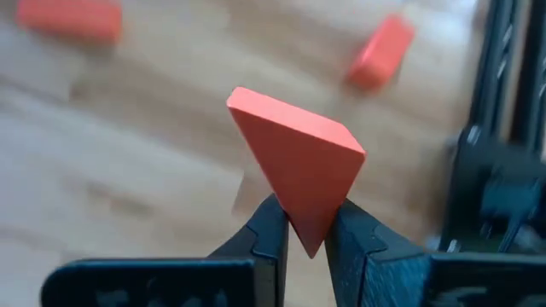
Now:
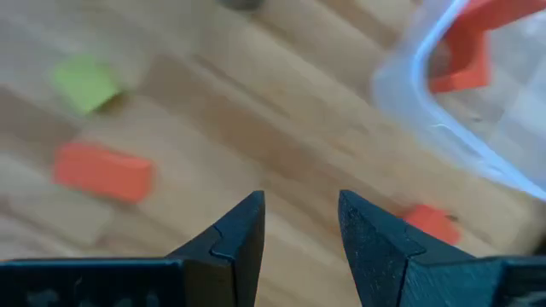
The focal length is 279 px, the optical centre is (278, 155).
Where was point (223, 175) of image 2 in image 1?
[191, 19]
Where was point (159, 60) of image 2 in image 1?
out of view
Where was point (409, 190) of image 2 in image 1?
[360, 21]
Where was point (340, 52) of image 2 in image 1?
out of view
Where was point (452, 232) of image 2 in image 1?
[405, 30]
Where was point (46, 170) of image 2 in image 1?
[5, 26]
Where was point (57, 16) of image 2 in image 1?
out of view
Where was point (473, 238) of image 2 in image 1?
[428, 58]
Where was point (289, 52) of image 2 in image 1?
out of view
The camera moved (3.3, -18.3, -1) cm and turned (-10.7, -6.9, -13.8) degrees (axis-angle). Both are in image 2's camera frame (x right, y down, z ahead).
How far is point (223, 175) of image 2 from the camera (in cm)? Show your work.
Same point in image 1: (191, 19)
Lens distortion: small
With the camera's turn undone = (191, 19) rotated by (10.7, 6.9, 13.8) degrees = (263, -63)
Parallax in y = -63 − 175 = -238 px
Pixels from centre = -63 − 155 = -218 px
Depth = (focal length × move down − pixels from centre × move ahead) ÷ parallax = (279 × (-18.3) − (-218) × (-1)) ÷ (-238) = (-5105.7 − 218) ÷ (-238) = -5323.7 ÷ (-238) = 22.4 cm
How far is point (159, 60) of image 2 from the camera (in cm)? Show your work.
Same point in image 1: out of view, so can't triangulate
Estimated depth ≈ 20.7 cm
